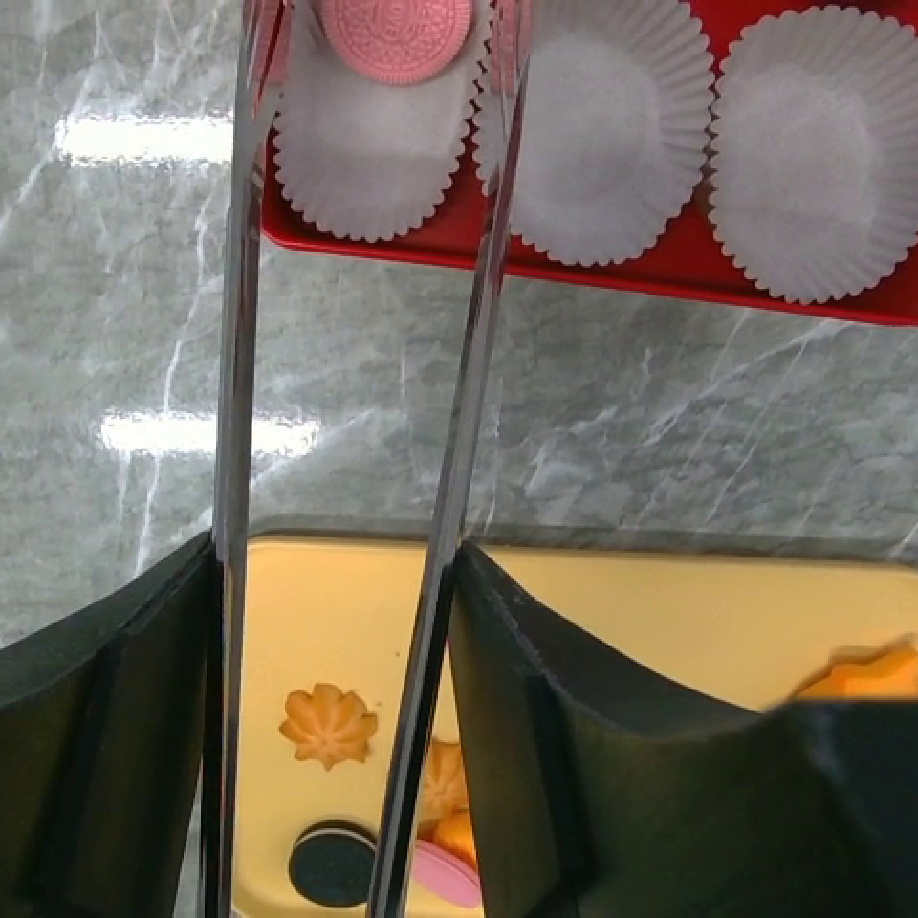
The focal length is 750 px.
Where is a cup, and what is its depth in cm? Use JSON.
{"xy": [370, 163], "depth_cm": 24.8}
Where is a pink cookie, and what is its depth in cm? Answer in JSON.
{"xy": [394, 29], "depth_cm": 22.1}
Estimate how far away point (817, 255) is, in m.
0.237
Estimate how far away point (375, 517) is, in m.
0.303
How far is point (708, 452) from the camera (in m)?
0.284
